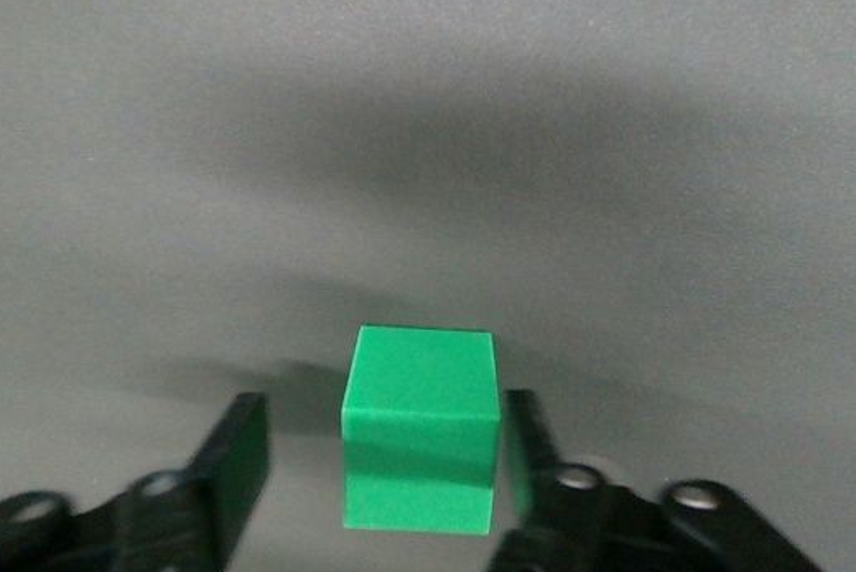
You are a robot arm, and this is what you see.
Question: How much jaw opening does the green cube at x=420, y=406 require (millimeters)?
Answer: Approximately 34 mm.

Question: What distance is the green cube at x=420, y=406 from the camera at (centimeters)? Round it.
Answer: 14 cm, roughly.

